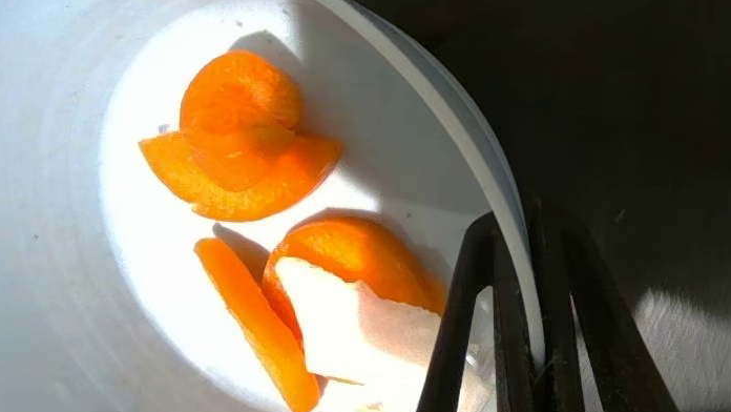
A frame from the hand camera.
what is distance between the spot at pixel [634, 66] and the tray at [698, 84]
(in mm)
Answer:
14mm.
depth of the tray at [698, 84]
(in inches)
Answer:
5.4in.
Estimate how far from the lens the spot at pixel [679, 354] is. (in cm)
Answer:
15.5cm.
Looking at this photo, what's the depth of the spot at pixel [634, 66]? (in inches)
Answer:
5.6in.
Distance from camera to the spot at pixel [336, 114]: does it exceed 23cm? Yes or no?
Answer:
No.
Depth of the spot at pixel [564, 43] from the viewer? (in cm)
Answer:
14.8cm.
